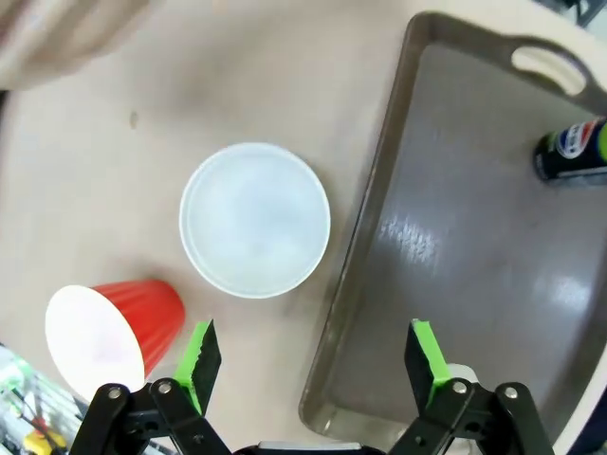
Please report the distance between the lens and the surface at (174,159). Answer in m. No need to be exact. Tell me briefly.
The surface at (174,159) sits 0.30 meters from the camera.
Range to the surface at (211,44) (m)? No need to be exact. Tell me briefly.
Relative to the camera, the surface at (211,44) sits at a depth of 0.28 meters.
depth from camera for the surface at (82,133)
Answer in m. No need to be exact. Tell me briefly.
Measured from the camera, the surface at (82,133) is 0.31 meters away.
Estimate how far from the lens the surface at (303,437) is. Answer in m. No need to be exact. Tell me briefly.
The surface at (303,437) has a depth from the camera of 0.31 meters.
